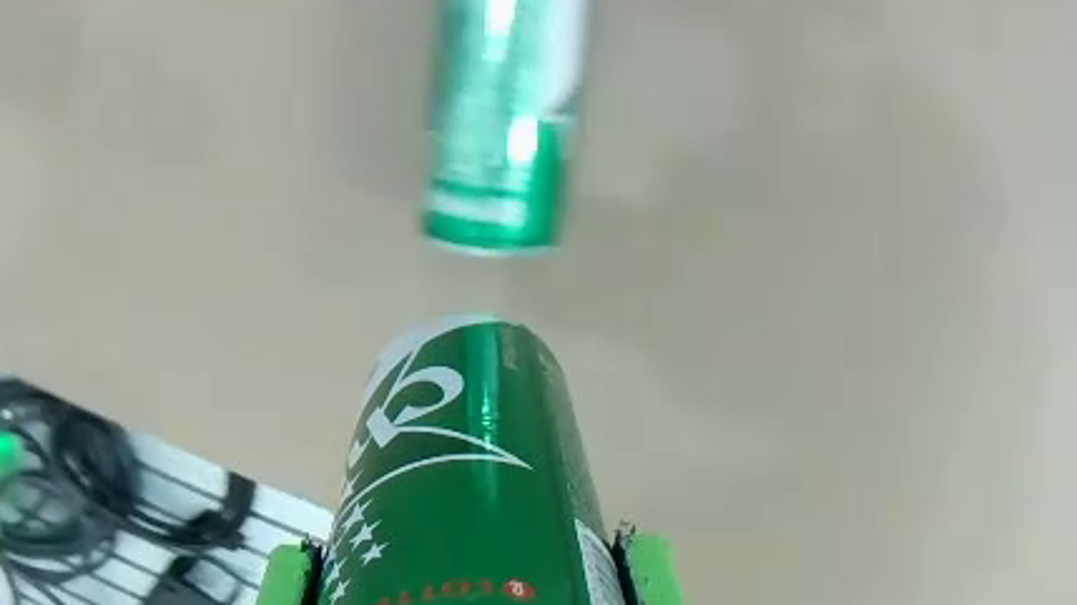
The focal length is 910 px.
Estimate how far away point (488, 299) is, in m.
0.373
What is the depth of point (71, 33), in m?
0.376
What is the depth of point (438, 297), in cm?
37.8
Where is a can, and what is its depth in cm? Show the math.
Pixel: (510, 46)
Opposite edges: (437, 51), (580, 63)
Size in pixels = √((580 − 437)² + (63 − 51)²) = 144 px
Physical size ≈ 5.0 cm
Depth = focal length × physical size / size in pixels = 910 × 5.0 / 144 = 31.6 cm
